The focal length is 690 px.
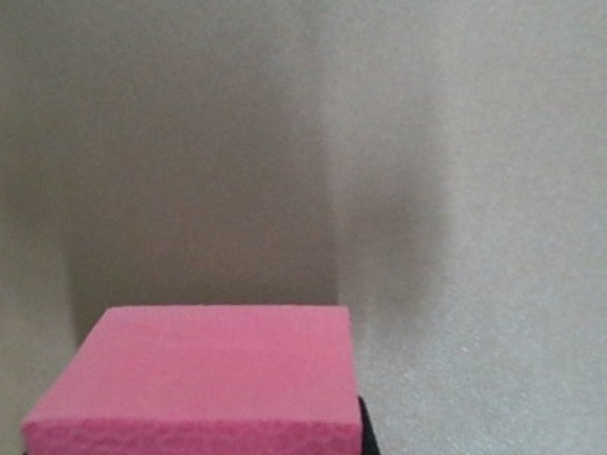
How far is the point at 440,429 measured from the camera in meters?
0.187

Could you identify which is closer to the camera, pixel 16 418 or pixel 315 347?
pixel 315 347

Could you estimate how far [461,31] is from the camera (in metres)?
0.170

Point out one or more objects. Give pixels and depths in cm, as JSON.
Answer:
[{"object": "red block", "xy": [202, 398], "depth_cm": 12.3}]

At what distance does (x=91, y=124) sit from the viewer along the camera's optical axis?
0.178 metres

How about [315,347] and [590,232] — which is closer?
[315,347]

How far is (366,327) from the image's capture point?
18.3 cm

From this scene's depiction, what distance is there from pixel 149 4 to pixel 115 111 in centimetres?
2.9

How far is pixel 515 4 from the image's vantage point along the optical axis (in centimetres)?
16.9

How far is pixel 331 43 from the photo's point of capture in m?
0.172

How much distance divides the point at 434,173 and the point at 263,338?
6.2 centimetres

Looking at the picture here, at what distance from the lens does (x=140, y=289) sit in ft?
0.606

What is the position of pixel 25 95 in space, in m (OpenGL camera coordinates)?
(-0.074, 0.035, -0.178)

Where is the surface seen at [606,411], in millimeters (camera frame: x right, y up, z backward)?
(77, -47, -183)

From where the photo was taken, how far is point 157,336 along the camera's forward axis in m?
0.150

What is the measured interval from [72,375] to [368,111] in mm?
94

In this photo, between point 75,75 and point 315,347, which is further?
point 75,75

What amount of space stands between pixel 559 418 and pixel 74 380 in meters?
0.124
